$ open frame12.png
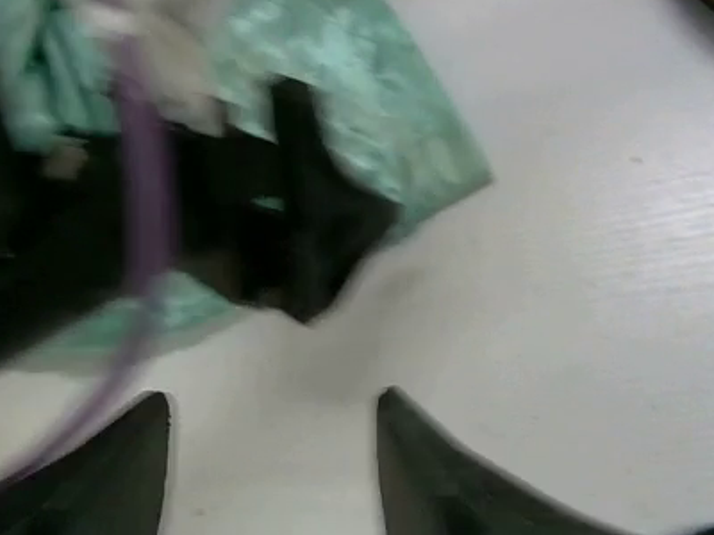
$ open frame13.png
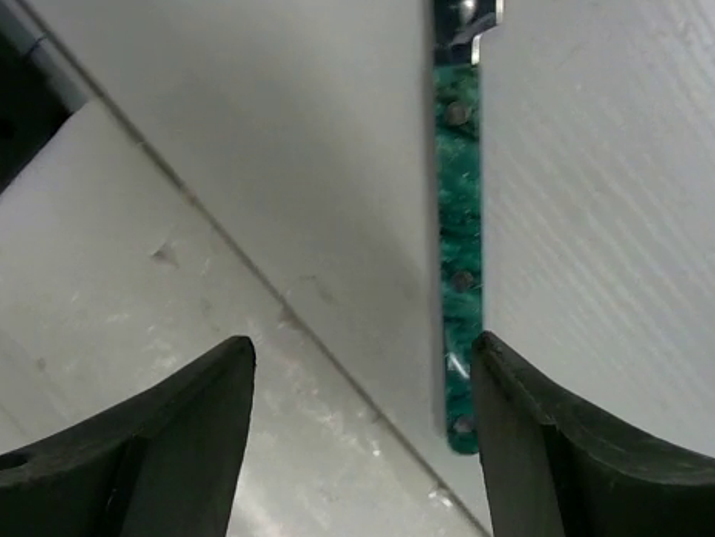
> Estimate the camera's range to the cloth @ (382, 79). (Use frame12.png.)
Approximately 42cm.
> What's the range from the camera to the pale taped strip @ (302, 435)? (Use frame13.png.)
About 20cm from the camera.
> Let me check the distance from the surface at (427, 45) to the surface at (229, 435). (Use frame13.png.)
Around 11cm, point to point.
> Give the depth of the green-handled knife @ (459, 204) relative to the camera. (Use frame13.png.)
I'd say 17cm.
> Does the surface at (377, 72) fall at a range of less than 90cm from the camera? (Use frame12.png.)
yes
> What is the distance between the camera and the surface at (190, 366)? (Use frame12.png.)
Its depth is about 45cm.
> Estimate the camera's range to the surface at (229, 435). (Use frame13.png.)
Roughly 13cm.
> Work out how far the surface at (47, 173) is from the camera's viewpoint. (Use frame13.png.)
Approximately 19cm.
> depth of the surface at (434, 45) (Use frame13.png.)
The camera is 16cm from the surface at (434, 45).
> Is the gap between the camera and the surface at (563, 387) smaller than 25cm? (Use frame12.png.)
no
